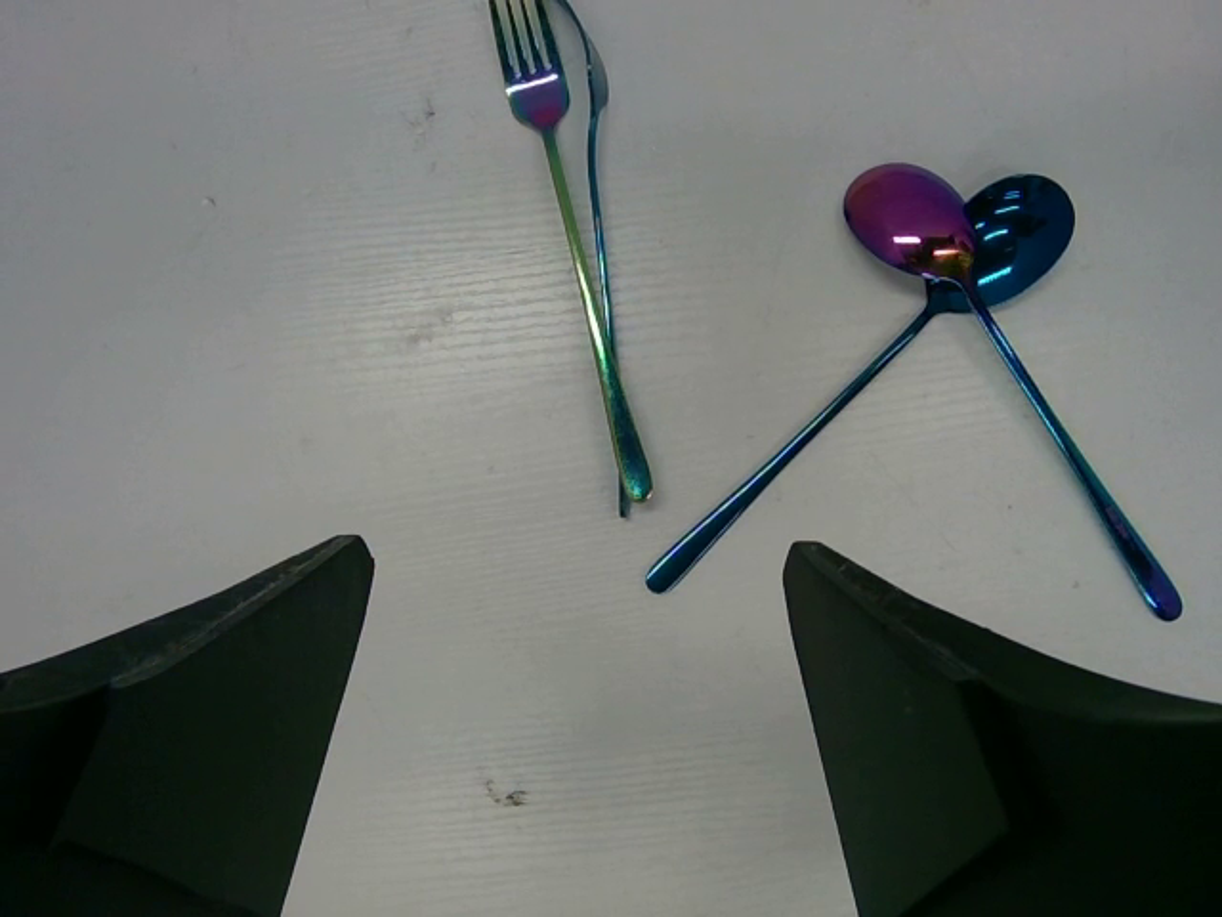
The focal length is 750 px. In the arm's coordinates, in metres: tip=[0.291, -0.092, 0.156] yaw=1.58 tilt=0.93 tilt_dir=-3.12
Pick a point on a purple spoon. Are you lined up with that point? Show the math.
Purple spoon: at (902, 211)
Spot straight below the gripper: (596, 531)
Error right in the image ≈ 0.112 m
Error up in the image ≈ 0.119 m
Image right, in the arm's axes = (cos(yaw), sin(yaw)) = (cos(1.58), sin(1.58)) = (-0.009, 1.000)
Image up, in the arm's axes = (-sin(yaw), cos(yaw)) = (-1.000, -0.009)
Move = error right × image right + error up × image up = 0.112 × (-0.009, 1.000) + 0.119 × (-1.000, -0.009) = (-0.120, 0.111) m
New position = tip + move = (0.291, -0.092) + (-0.120, 0.111) = (0.171, 0.019) m
Distance to move = √((-0.120)² + 0.111²) = 0.163 m
Lined up (within 0.02 m)? 0.163 ≥ 0.02, so no
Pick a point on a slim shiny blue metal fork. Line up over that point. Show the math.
Slim shiny blue metal fork: at (537, 86)
Spot straight below the gripper: (596, 531)
Error right in the image ≈ -0.023 m
Error up in the image ≈ 0.172 m
Image right, in the arm's axes = (cos(yaw), sin(yaw)) = (cos(1.58), sin(1.58)) = (-0.009, 1.000)
Image up, in the arm's axes = (-sin(yaw), cos(yaw)) = (-1.000, -0.009)
Move = error right × image right + error up × image up = -0.023 × (-0.009, 1.000) + 0.172 × (-1.000, -0.009) = (-0.172, -0.025) m
New position = tip + move = (0.291, -0.092) + (-0.172, -0.025) = (0.119, -0.117) m
Distance to move = √((-0.172)² + (-0.025)²) = 0.174 m
Lined up before the move (within 0.02 m)? 0.174 ≥ 0.02, so no
